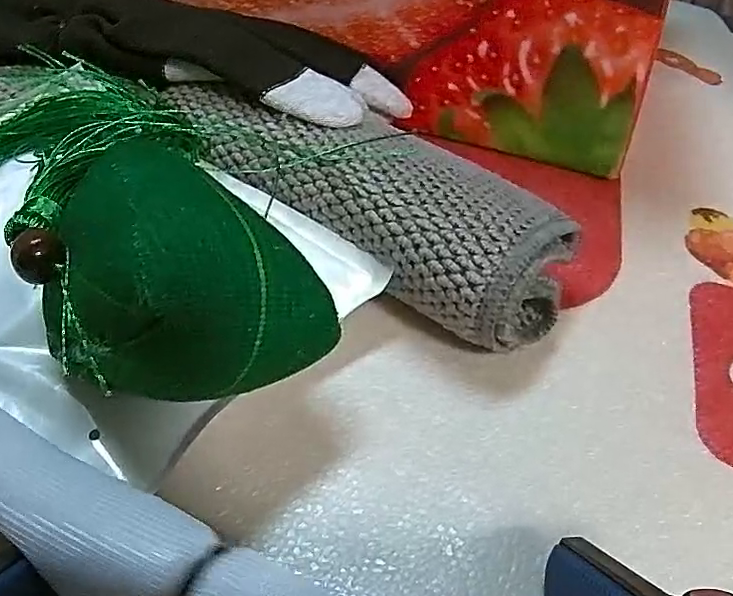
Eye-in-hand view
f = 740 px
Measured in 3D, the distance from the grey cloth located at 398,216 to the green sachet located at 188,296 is 7 centimetres.
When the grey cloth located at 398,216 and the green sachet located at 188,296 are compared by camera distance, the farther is the grey cloth.
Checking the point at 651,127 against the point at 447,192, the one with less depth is the point at 447,192.
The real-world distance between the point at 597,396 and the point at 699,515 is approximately 4 centimetres.
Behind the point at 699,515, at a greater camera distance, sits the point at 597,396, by 3 centimetres.
